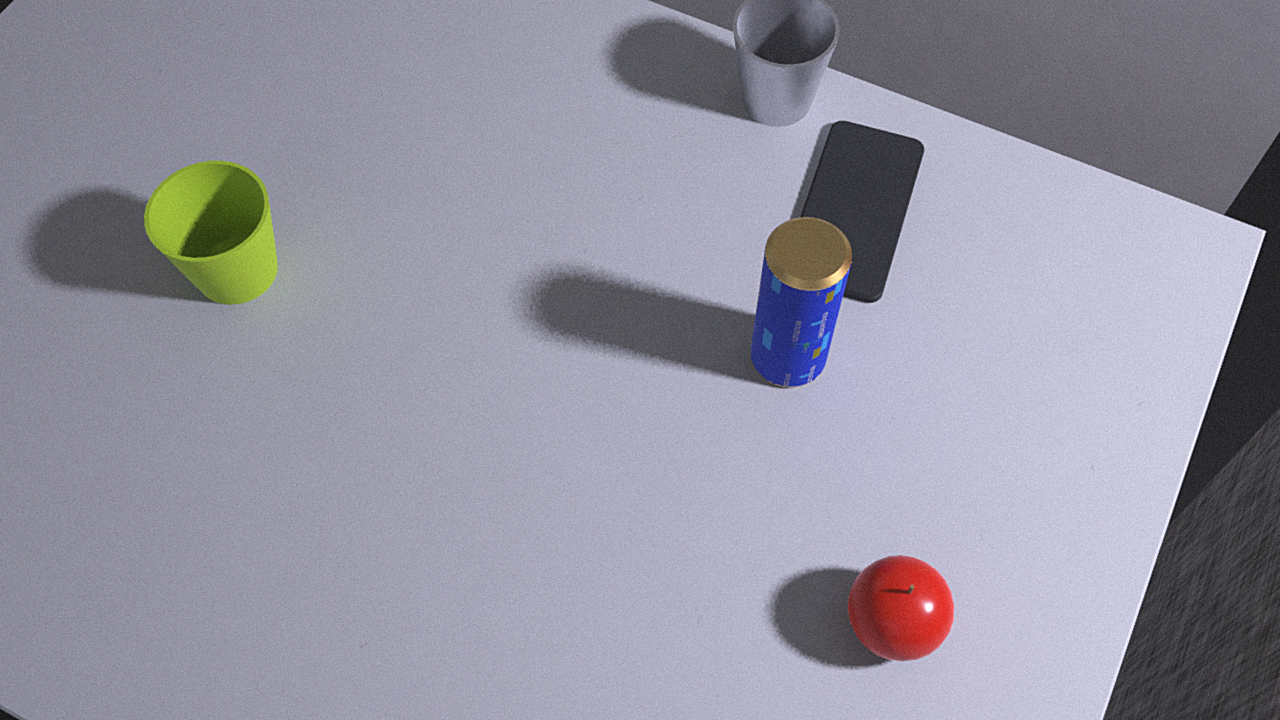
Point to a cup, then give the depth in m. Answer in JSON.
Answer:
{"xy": [787, 44], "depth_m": 1.006}

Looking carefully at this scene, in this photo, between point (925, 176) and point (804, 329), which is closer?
point (804, 329)

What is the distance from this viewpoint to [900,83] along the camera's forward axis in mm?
1342

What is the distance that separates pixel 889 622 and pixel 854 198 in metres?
0.34

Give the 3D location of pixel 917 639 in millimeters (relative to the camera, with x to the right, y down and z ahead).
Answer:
(162, 163, 764)

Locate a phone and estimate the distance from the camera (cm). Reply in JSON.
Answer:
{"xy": [865, 198], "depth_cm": 96.5}

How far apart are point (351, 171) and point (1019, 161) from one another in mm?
506

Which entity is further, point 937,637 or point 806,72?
point 806,72

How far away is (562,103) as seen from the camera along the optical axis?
1020mm

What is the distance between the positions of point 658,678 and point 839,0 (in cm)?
75.8

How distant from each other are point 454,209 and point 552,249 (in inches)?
3.24

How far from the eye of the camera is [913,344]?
91.4 cm

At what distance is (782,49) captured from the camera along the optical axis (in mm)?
1011

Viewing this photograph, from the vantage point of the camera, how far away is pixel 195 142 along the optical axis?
100.3 centimetres

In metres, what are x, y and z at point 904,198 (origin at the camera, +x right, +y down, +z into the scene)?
(0.195, -0.119, 0.964)

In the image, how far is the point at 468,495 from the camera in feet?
2.82

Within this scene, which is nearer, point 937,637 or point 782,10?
point 937,637

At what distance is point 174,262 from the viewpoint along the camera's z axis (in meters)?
0.88

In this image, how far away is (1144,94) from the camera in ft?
3.95
